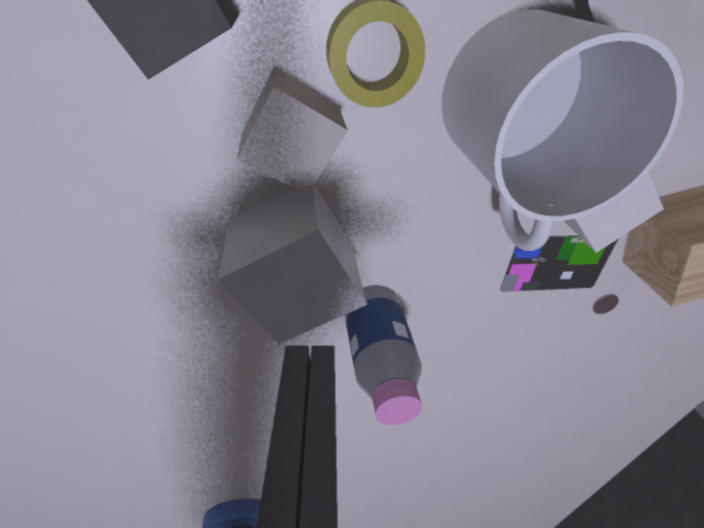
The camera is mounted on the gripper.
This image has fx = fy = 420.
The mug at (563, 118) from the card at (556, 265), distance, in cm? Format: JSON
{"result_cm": 12.6}
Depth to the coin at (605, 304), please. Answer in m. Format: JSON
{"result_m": 0.376}
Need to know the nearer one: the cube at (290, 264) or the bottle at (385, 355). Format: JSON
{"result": "cube"}
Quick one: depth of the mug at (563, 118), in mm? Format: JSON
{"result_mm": 262}
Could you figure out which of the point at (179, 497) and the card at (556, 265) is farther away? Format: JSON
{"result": "point at (179, 497)"}
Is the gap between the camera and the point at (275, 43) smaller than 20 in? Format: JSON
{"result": true}
